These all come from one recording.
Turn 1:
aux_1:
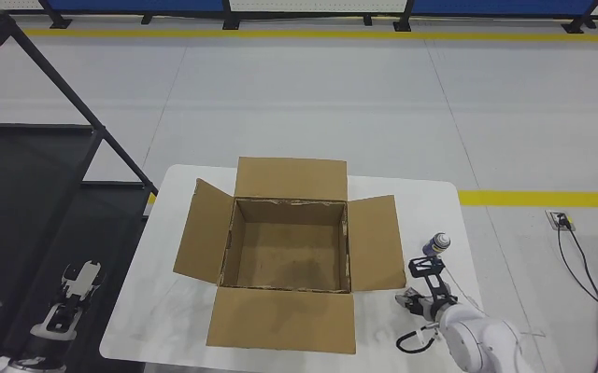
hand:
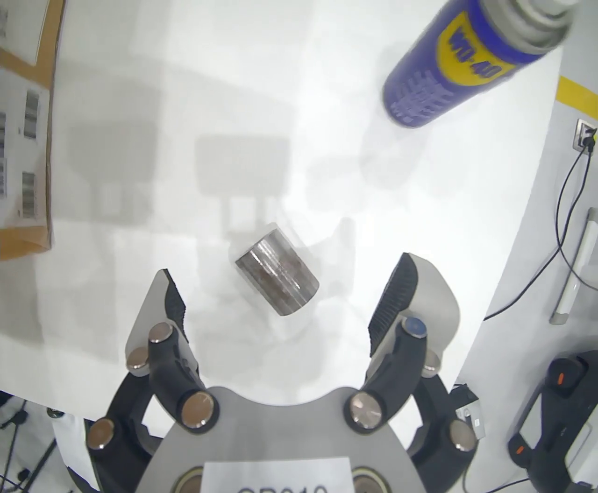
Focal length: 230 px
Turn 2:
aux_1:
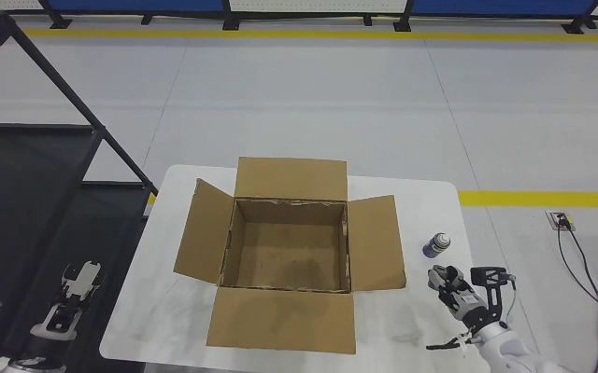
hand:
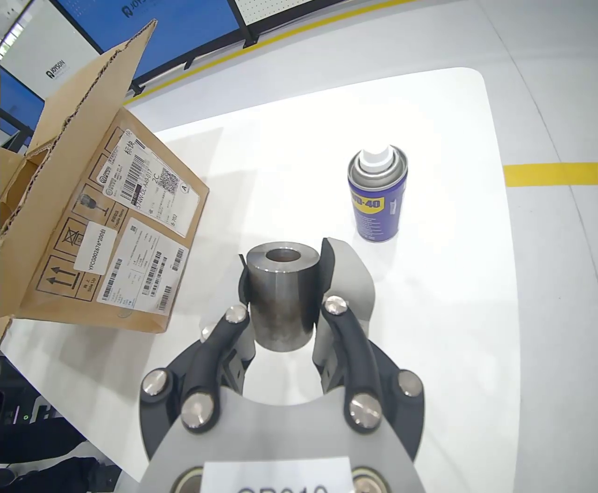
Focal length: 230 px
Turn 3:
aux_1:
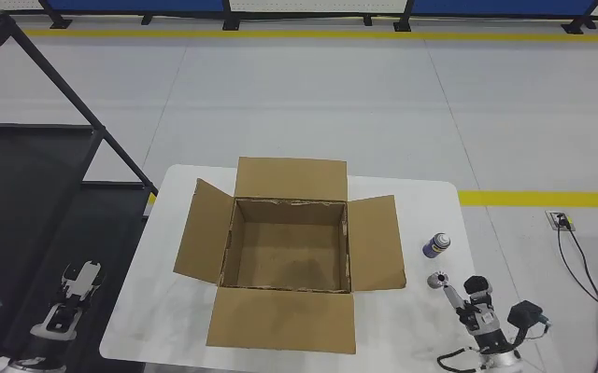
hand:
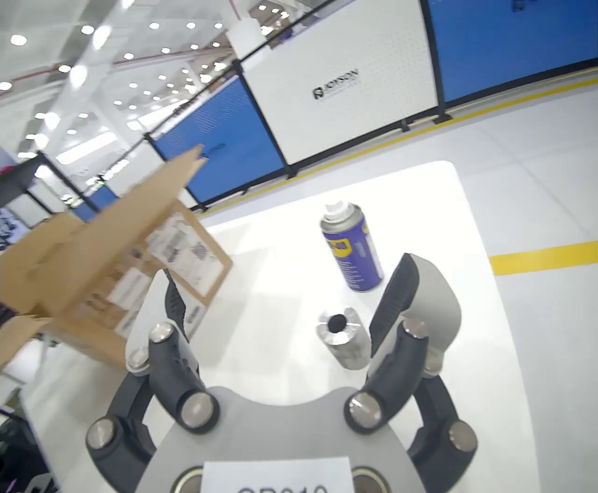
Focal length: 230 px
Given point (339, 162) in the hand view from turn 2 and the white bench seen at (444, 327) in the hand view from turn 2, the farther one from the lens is point (339, 162) in the hand view from turn 2.
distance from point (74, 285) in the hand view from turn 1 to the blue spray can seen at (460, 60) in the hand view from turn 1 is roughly 29.1cm
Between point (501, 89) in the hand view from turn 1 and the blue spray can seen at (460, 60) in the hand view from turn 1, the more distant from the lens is point (501, 89) in the hand view from turn 1.
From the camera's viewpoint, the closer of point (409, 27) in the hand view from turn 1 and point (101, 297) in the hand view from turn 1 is point (409, 27) in the hand view from turn 1.
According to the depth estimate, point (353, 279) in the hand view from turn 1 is 18.1cm from the camera.
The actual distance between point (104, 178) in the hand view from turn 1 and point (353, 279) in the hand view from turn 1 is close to 20.5cm.
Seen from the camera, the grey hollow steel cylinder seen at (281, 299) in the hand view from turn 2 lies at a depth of 9.7cm.
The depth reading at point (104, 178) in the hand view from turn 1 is 16.3cm.
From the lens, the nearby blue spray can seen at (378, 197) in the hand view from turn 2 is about 17.3cm away.
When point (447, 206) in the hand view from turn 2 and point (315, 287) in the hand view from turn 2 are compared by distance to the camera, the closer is point (315, 287) in the hand view from turn 2.
